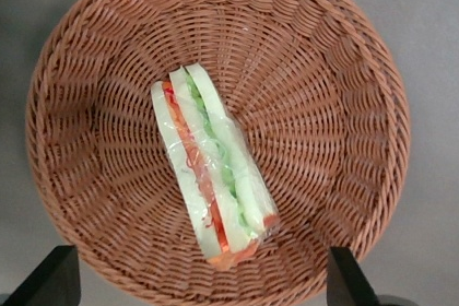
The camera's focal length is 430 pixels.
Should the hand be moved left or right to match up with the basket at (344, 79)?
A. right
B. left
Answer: A. right
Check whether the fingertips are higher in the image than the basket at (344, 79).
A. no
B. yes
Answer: A. no
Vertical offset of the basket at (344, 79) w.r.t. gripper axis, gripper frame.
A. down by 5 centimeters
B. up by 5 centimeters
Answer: B. up by 5 centimeters
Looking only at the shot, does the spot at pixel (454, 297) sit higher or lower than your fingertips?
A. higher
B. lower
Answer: B. lower
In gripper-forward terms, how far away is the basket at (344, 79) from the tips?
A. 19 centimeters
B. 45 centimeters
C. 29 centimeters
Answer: A. 19 centimeters
